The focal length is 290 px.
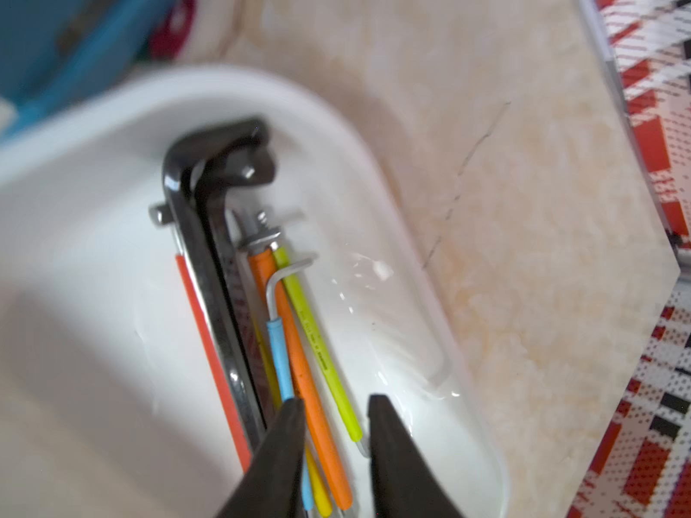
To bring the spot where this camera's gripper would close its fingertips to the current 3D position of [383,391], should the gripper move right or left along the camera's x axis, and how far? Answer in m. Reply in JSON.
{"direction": "right", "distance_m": 0.029}

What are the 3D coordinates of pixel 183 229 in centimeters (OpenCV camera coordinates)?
(-5.9, -1.0, 10.3)

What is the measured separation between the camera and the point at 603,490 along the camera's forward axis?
392 millimetres

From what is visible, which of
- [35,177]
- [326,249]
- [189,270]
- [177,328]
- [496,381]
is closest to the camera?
[35,177]

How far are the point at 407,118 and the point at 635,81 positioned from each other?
301 mm

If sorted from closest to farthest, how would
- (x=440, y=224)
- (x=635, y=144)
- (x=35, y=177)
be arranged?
1. (x=35, y=177)
2. (x=440, y=224)
3. (x=635, y=144)

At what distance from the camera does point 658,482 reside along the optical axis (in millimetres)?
366

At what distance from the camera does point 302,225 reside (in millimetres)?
150

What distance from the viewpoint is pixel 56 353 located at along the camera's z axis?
11.2 centimetres

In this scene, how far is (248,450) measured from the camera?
14.1 cm

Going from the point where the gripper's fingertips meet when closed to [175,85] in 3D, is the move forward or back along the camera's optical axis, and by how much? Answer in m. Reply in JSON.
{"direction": "back", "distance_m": 0.029}

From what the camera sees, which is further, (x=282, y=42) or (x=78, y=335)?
(x=282, y=42)

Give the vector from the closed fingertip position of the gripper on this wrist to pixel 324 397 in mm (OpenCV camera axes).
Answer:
(-9, 28, 79)

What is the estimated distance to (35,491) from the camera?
10.8 centimetres

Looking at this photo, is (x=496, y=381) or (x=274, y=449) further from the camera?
(x=496, y=381)

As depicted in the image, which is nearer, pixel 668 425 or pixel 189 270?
pixel 189 270

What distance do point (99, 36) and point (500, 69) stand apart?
0.228m

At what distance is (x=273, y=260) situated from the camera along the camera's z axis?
144 mm

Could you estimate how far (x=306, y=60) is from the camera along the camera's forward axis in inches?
5.70

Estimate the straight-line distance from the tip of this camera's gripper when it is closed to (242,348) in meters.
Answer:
0.051

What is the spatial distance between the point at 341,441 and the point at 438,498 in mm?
142

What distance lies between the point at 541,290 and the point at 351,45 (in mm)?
241

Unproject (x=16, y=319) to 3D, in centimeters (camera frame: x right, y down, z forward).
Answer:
(-12.5, 2.1, 10.4)

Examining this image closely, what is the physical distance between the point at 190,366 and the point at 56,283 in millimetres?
62

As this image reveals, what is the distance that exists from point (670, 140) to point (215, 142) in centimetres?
47.2

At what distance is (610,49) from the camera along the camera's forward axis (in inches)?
11.49

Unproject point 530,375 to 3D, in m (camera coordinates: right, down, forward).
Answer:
(0.168, 0.099, 0.275)
